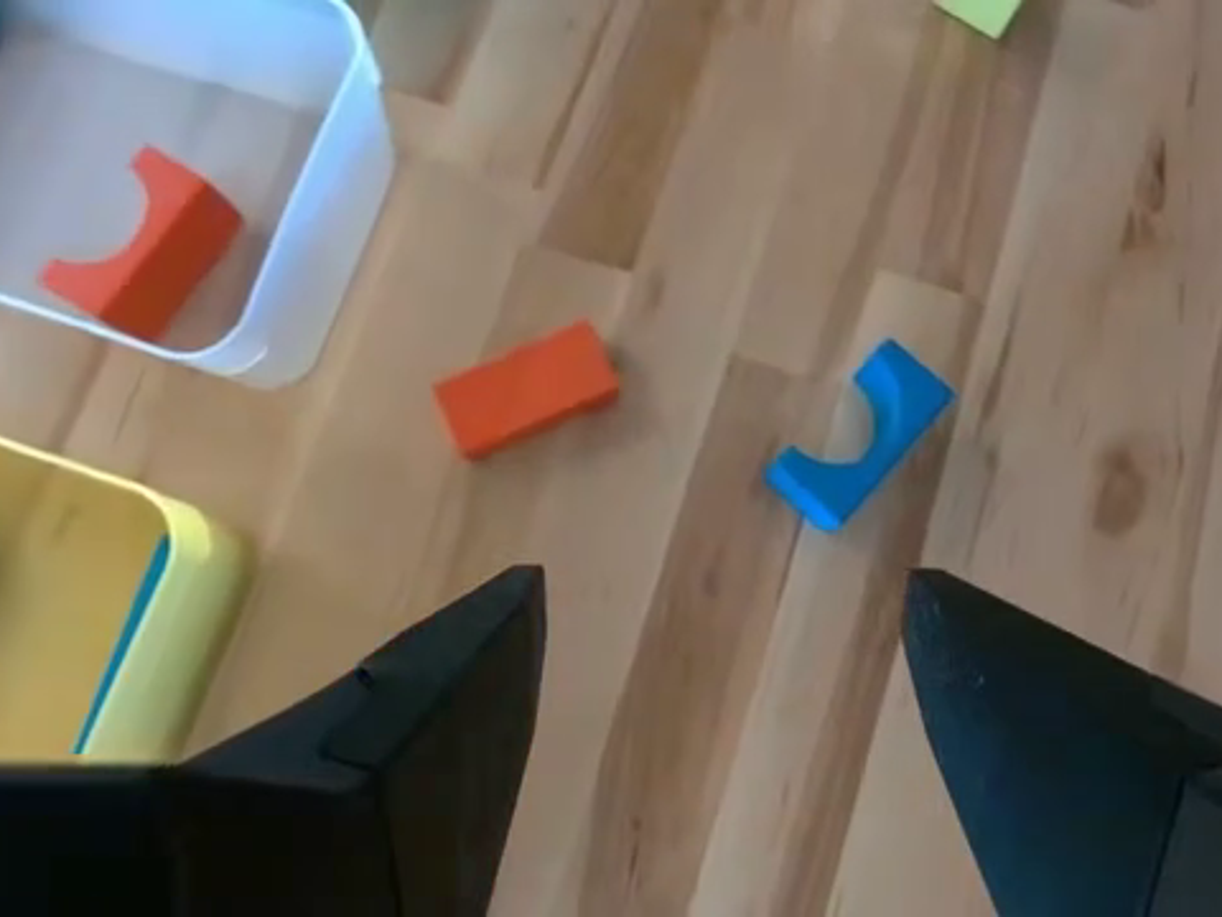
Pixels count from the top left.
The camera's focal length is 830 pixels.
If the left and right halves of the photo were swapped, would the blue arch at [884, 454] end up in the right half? no
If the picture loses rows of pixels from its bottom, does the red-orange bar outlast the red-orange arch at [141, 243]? no
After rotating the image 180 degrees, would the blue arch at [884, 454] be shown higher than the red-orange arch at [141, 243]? yes
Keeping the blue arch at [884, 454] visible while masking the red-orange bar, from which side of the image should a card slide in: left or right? left
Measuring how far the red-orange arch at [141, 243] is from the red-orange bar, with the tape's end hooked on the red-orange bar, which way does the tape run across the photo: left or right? left
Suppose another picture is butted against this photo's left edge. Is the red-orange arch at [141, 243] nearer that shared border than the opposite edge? yes
